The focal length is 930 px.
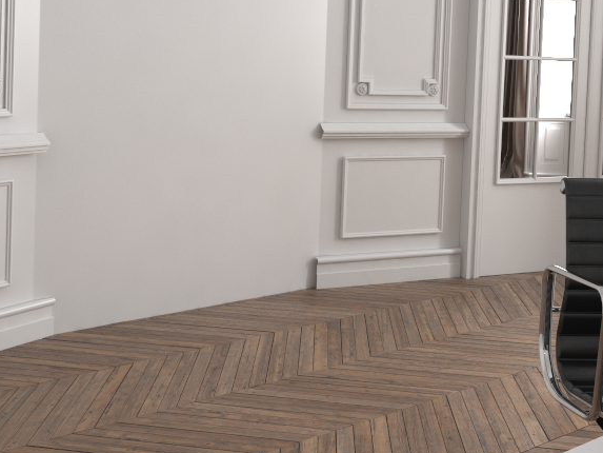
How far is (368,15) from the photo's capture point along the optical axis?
14.9 ft

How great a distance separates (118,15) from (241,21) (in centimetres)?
62

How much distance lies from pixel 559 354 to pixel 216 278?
7.96ft

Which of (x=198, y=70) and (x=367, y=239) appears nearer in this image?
(x=198, y=70)

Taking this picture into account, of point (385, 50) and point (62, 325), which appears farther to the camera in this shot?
point (385, 50)

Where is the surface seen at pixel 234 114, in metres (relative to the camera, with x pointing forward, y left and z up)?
(4.22, 0.31, 0.51)

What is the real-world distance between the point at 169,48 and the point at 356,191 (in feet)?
4.17

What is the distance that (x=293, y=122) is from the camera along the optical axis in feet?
14.6

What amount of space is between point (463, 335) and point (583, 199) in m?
2.02

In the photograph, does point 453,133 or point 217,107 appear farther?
point 453,133

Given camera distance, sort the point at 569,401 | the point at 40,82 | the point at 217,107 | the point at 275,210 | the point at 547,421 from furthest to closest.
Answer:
the point at 275,210 → the point at 217,107 → the point at 40,82 → the point at 547,421 → the point at 569,401

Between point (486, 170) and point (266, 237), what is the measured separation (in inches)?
50.8

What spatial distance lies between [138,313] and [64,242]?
49cm

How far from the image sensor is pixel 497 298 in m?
4.62

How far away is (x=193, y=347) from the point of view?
3.76 metres

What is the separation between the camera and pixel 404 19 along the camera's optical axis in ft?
15.2

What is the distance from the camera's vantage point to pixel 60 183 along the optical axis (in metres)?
3.75

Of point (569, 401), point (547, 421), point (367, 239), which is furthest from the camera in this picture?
point (367, 239)

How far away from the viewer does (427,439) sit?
2992 mm

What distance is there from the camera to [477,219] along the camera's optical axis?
4.94 metres

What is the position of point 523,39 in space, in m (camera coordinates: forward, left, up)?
(4.89, -1.19, 0.99)

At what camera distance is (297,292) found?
15.1 feet

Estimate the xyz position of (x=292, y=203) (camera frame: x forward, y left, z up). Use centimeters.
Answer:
(453, 5, 11)
